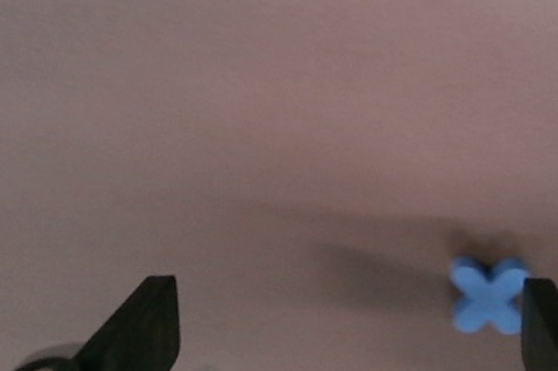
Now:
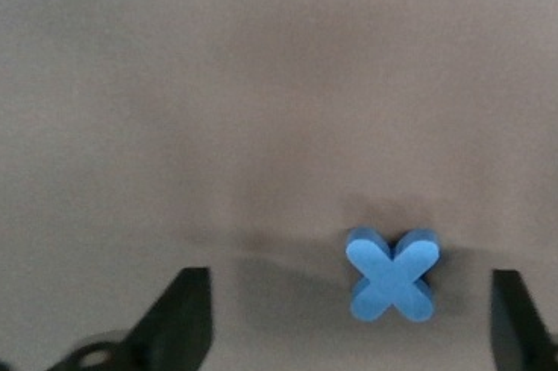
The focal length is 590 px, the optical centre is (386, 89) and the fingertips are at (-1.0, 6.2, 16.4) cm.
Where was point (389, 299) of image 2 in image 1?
[485, 315]
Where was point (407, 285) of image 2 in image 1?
[501, 304]
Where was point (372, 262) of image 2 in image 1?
[472, 284]
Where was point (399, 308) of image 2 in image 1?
[494, 323]
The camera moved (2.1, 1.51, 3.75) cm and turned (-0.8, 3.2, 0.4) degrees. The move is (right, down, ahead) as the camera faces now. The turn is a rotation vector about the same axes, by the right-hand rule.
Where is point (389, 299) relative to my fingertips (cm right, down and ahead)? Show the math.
In image 1: (485, 315)
Lens distortion: small
Corrected for the turn = (485, 315) rotated by (0.8, -3.2, -0.4) degrees = (452, 303)
Parallax in x = 452 - 389 = 63 px
Pixels from centre = 452 - 386 = 66 px
Depth = (focal length * move right - pixels from centre * move ahead) / parallax = (590 * 2.1 - 66 * 3.75) / 63 = (1239 - 247.5) / 63 = 991.5 / 63 = 15.7 cm
Right of the camera = (x - centre x) * depth / focal length = (389 - 386) * 15.7 / 590 = 0.1 cm
Down from the camera = (y - centre y) * depth / focal length = (299 - 89) * 15.7 / 590 = 5.6 cm
Offset = (right, down, depth) - fingertips = (0.1, 5.6, 15.7) - (-1.0, 6.2, 16.4) = (1.1, -0.6, -0.7) cm
Between the fingers? yes
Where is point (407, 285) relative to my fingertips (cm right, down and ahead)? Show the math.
In image 1: (501, 304)
Lens distortion: small
Corrected for the turn = (501, 304) rotated by (0.8, -3.2, -0.4) degrees = (468, 292)
Parallax in x = 468 - 407 = 61 px
Pixels from centre = 468 - 386 = 82 px
Depth = (focal length * move right - pixels from centre * move ahead) / parallax = (590 * 2.1 - 82 * 3.75) / 61 = (1239 - 307.5) / 61 = 931.5 / 61 = 15.3 cm
Right of the camera = (x - centre x) * depth / focal length = (407 - 386) * 15.3 / 590 = 0.5 cm
Down from the camera = (y - centre y) * depth / focal length = (285 - 89) * 15.3 / 590 = 5.1 cm
Offset = (right, down, depth) - fingertips = (0.5, 5.1, 15.3) - (-1.0, 6.2, 16.4) = (1.5, -1.1, -1.1) cm
Between the fingers? maybe
